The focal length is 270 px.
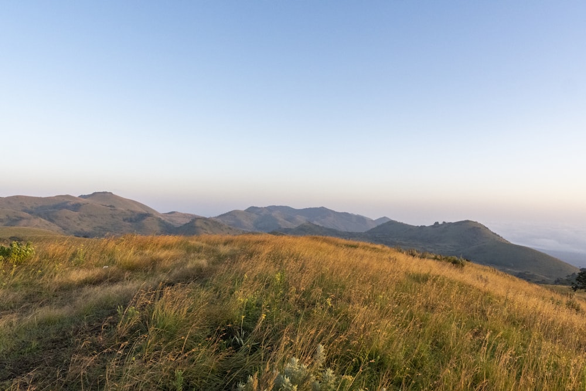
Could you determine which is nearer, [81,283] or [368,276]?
[81,283]

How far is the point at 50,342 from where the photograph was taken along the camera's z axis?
3.30m

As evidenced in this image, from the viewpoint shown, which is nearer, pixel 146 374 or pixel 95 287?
pixel 146 374

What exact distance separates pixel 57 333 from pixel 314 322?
3372 millimetres

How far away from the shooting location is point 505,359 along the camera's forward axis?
12.6ft

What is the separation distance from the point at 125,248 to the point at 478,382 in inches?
348

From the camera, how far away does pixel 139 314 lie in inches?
141

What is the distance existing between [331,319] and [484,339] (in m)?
2.90

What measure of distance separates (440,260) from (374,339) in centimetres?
1760

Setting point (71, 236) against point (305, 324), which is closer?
point (305, 324)

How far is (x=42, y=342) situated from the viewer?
10.8 ft

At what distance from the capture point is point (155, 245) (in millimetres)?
9734

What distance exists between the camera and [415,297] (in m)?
6.18

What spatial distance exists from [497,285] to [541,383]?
1035 cm

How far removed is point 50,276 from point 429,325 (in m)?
7.57

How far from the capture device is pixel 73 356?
2.91 m

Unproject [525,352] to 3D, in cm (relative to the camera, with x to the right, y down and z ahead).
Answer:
(387, 262, 450)

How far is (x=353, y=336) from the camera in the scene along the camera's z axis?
3.69 metres

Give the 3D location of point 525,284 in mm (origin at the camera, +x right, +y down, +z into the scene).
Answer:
(14742, 5614, 17141)

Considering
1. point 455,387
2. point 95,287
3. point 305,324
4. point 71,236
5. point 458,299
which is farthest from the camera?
point 71,236

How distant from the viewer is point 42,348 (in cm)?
319

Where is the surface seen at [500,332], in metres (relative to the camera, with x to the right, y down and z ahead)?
(3.80, 2.52, 4.96)

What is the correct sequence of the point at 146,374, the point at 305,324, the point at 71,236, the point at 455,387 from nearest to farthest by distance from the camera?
the point at 146,374
the point at 455,387
the point at 305,324
the point at 71,236
